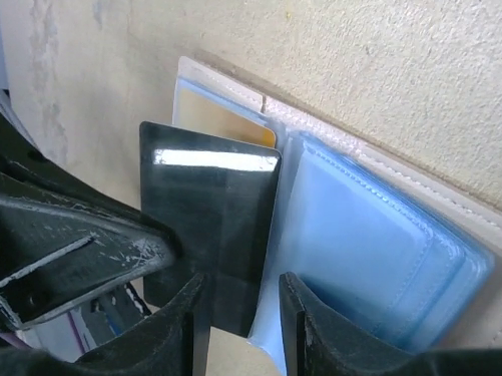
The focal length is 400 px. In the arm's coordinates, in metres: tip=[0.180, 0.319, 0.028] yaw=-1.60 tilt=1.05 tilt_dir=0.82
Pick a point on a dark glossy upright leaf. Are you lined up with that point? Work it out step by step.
Dark glossy upright leaf: pixel (207, 224)
Spot straight below the gripper: (263, 274)
Offset right in the picture ≈ -0.018 m
Offset up in the picture ≈ 0.018 m
Picture right, in the arm's axes = (cos(yaw), sin(yaw)) = (cos(-1.60), sin(-1.60)) = (-0.029, -1.000)
Picture up, in the arm's axes = (-sin(yaw), cos(yaw)) = (1.000, -0.029)
Move = offset right × picture right + offset up × picture up = -0.018 × (-0.029, -1.000) + 0.018 × (1.000, -0.029) = (0.019, 0.017) m
Target = tip + move = (0.180, 0.319) + (0.019, 0.017) = (0.199, 0.336) m
Distance to move = √(0.019² + 0.017²) = 0.025 m
Lined up (within 0.02 m)? 0.025 ≥ 0.02, so no
